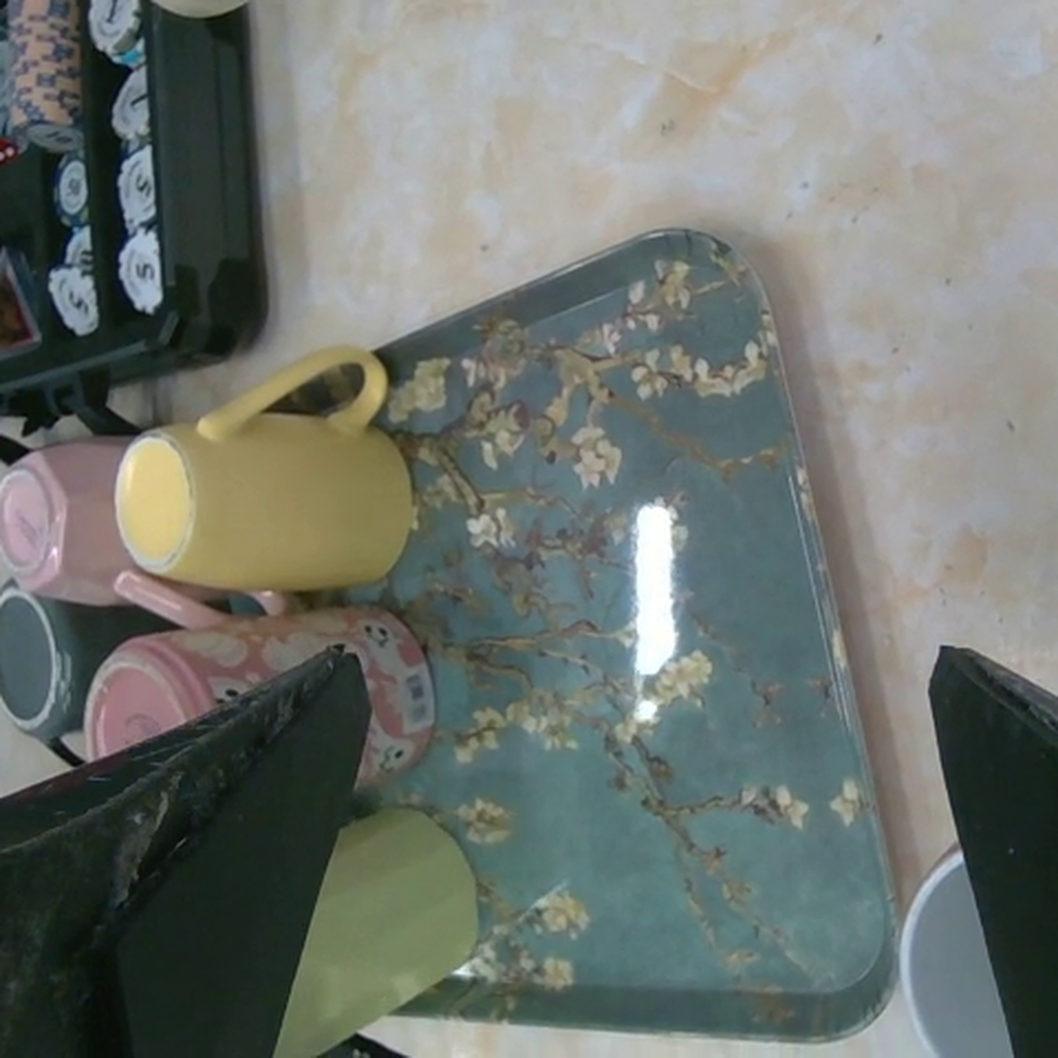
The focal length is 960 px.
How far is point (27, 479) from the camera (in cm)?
40.9
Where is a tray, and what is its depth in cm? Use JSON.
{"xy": [642, 781], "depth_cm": 39.2}
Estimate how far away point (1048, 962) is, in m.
0.106
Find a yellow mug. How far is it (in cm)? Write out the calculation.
Location: (261, 497)
Opposite edges: (116, 518), (398, 453)
Size in the image = √((398 − 116)² + (518 − 453)²) = 289 px
Actual size ≈ 11.8 cm
Distance from the camera = focal length × actual size ÷ size in the image = 960 × 11.8 ÷ 289 = 39.2 cm
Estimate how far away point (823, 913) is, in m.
0.357
